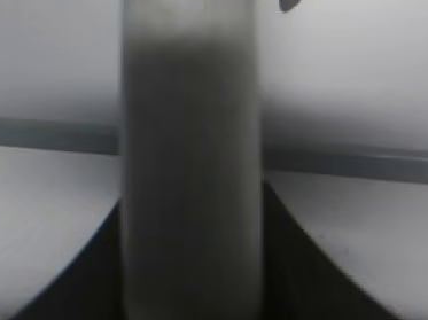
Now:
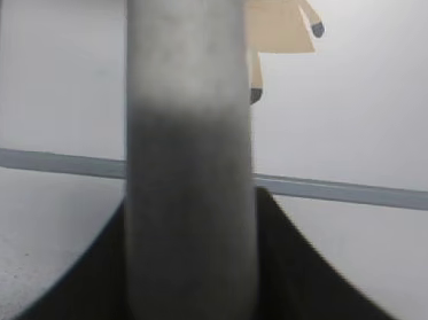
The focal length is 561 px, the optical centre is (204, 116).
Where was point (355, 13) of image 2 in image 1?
out of view
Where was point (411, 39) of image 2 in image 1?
out of view
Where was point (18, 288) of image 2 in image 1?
out of view
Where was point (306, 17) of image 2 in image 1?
out of view
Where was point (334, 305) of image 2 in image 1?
on the gripper
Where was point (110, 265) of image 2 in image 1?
on the gripper
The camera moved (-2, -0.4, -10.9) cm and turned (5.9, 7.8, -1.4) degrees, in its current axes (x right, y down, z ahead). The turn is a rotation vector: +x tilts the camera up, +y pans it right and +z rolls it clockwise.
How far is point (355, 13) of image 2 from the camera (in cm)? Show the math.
In image 1: out of view, so can't triangulate
Depth: about 23.7 cm
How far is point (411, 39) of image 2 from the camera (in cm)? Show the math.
In image 1: out of view, so can't triangulate
Depth: about 23.7 cm
